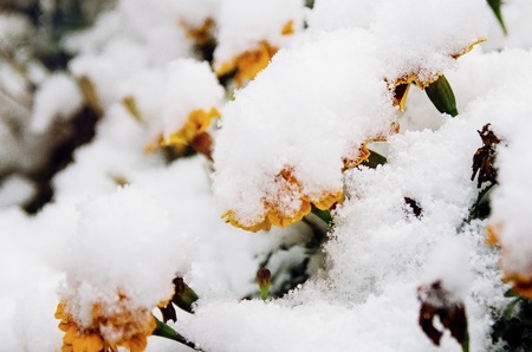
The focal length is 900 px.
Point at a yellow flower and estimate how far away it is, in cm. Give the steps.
Position in the image: (278, 209)
Opposite edges: (229, 222), (341, 190)
Span in the image = √((341 - 229)² + (222 - 190)²) = 116 px
Physical span ≈ 4.5 cm
Depth = focal length × physical span / span in the image = 900 × 4.5 / 116 = 34.9 cm
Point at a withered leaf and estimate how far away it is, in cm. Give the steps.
Position in the image: (485, 157)
Opposite edges: (479, 187), (490, 124)
Span in the image = √((490 - 479)² + (187 - 124)²) = 64 px
Physical span ≈ 2.5 cm
Depth = focal length × physical span / span in the image = 900 × 2.5 / 64 = 35.2 cm
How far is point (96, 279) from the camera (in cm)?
34.3
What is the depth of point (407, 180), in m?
0.38
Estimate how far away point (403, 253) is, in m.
0.37
